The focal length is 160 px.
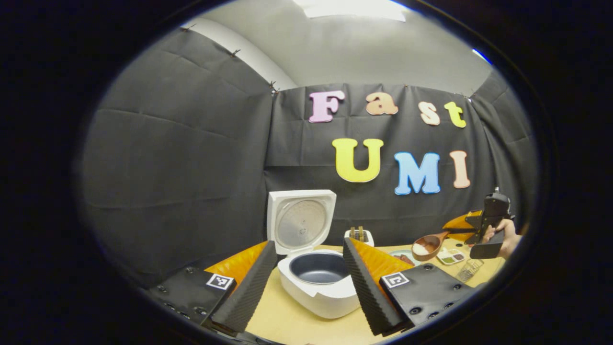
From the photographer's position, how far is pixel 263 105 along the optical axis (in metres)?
1.174

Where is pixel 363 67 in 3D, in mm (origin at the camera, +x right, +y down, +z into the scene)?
(1034, -2223, 1998)

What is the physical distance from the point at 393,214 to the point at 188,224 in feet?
4.033

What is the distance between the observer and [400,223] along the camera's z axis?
87.0 centimetres

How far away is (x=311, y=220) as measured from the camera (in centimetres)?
53.8

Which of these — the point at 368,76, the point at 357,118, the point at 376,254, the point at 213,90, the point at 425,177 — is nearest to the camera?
the point at 376,254

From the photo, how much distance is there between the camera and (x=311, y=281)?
446 mm

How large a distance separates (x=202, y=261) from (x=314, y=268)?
0.624m

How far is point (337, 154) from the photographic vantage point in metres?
1.031

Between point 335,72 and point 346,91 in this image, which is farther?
point 335,72

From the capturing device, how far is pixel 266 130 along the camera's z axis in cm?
122.8

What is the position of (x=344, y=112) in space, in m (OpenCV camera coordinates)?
(0.293, -0.555, 1.083)

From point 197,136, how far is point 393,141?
1221 millimetres

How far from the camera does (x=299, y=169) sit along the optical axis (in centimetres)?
109.4

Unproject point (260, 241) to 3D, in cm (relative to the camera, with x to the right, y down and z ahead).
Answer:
(-36.5, 59.0, 104.6)

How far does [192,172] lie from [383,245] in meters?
1.291

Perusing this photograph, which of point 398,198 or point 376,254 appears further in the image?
point 398,198

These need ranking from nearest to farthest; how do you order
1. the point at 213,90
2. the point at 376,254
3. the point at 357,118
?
the point at 376,254
the point at 213,90
the point at 357,118

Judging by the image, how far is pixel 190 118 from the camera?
1.865 feet

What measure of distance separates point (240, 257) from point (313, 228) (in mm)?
487

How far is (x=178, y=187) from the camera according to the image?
0.531 metres

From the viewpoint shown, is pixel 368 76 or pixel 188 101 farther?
pixel 368 76

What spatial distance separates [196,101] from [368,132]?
113.0 cm
